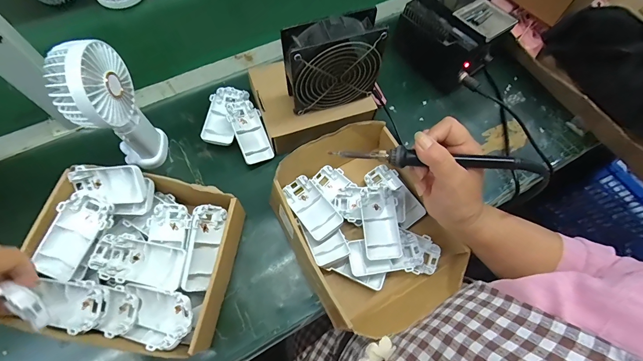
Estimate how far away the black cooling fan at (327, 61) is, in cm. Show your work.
Endpoints: (283, 58), (388, 35)
Physical size ≈ 13.9 cm
Size in the image = √((388 − 283)² + (58 − 35)²) = 107 px
Focal length ≈ 310 px
Distance from the camera = focal length × physical size ÷ size in the image = 310 × 13.9 ÷ 107 = 40.3 cm
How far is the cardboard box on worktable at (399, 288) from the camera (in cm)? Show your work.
Endpoints: (310, 141), (420, 318)
Physical size ≈ 27.5 cm
Size in the image = √((420 − 310)² + (318 − 141)²) = 208 px
Distance from the camera = focal length × physical size ÷ size in the image = 310 × 27.5 ÷ 208 = 41.0 cm
